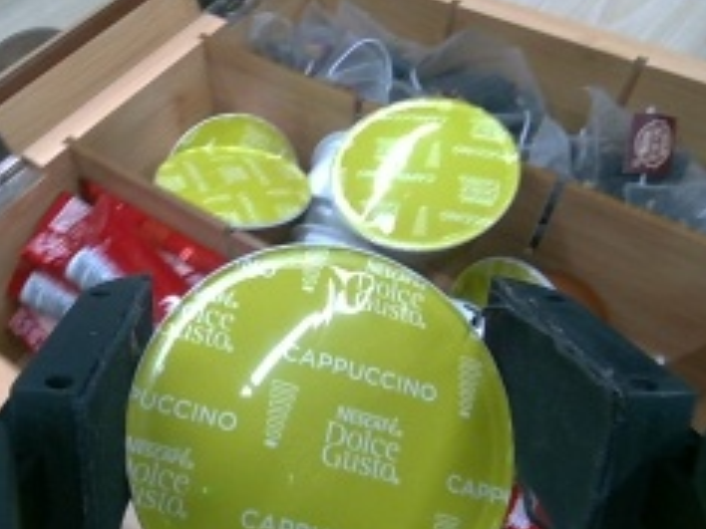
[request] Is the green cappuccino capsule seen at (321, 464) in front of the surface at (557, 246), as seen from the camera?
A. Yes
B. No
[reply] A. Yes
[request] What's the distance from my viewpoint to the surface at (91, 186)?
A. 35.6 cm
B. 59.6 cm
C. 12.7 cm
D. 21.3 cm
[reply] D. 21.3 cm
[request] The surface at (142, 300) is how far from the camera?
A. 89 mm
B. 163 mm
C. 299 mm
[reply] A. 89 mm
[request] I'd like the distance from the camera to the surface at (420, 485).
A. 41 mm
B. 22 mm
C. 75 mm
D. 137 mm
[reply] C. 75 mm
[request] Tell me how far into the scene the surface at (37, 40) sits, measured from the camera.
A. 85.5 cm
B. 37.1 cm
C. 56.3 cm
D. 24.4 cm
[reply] B. 37.1 cm
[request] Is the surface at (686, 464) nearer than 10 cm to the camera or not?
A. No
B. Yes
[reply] B. Yes
